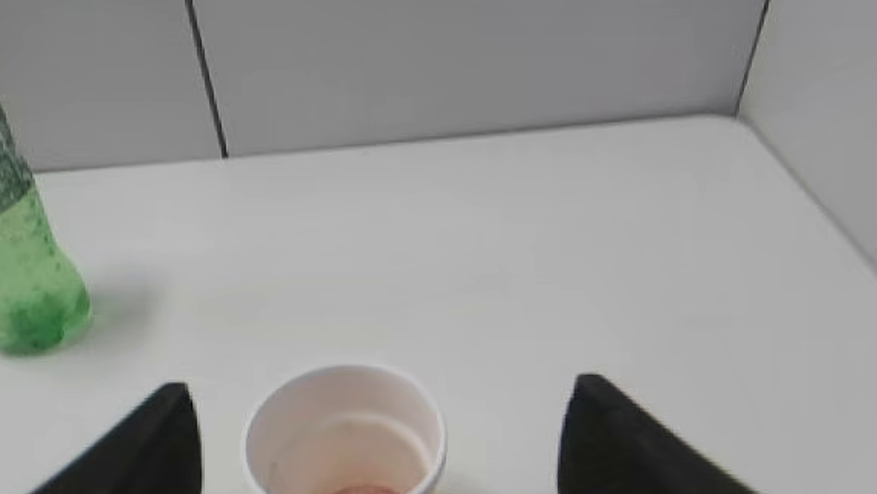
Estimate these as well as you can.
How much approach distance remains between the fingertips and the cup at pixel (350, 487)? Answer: 14.9 cm.
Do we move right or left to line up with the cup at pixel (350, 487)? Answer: Left.
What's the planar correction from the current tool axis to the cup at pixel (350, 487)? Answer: Left: 1.2 cm; down: 13.0 cm.
